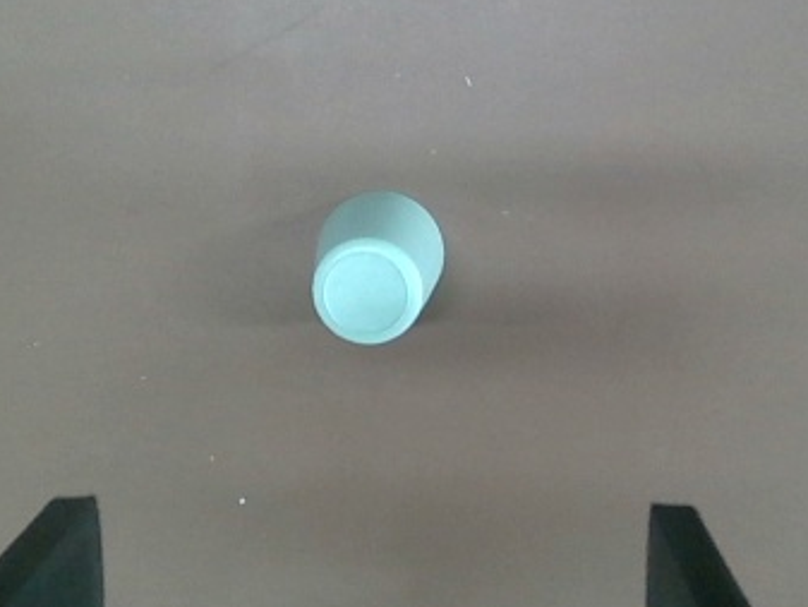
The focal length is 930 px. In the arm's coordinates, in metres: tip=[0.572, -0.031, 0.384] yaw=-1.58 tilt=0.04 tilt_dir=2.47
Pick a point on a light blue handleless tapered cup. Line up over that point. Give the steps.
Light blue handleless tapered cup: at (382, 243)
Going straight down, the gripper lands at: (436, 190)
Error right in the picture ≈ -0.025 m
Error up in the picture ≈ -0.014 m
Picture right, in the arm's axes = (cos(yaw), sin(yaw)) = (cos(-1.58), sin(-1.58)) = (-0.009, -1.000)
Picture up, in the arm's axes = (-sin(yaw), cos(yaw)) = (1.000, -0.009)
Move = error right · picture right + error up · picture up = -0.025 · (-0.009, -1.000) + (-0.014) · (1.000, -0.009) = (-0.014, 0.025) m
Goal = tip + move = (0.572, -0.031) + (-0.014, 0.025) = (0.558, -0.006) m
Distance to move = √((-0.014)² + 0.025²) = 0.029 m
Already lined up (within 0.02 m)? 0.029 ≥ 0.02, so no
